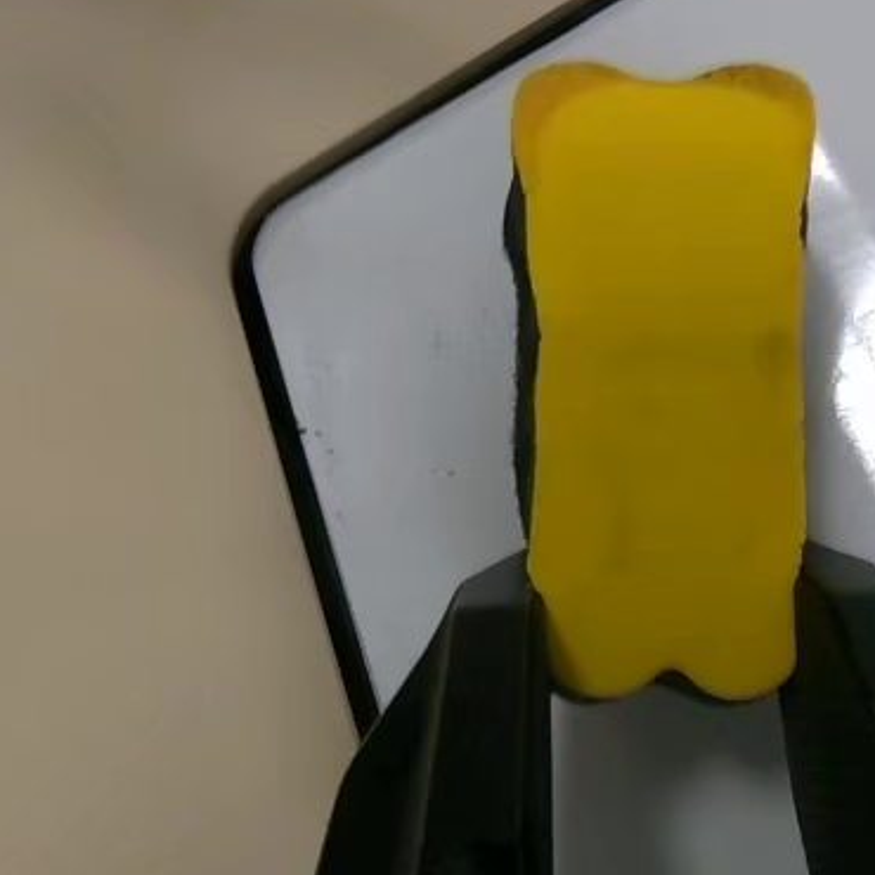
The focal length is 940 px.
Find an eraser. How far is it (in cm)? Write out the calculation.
Position in the image: (660, 365)
Edges: (649, 683), (663, 81)
Size in the image = sqrt((663 - 649)**2 + (683 - 81)**2) = 602 px
True size ~ 5.9 cm
Depth = focal length * true size / size in the image = 940 * 5.9 / 602 = 9.2 cm
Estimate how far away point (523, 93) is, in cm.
9.5
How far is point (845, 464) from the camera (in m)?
0.120
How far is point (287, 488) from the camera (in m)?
0.143
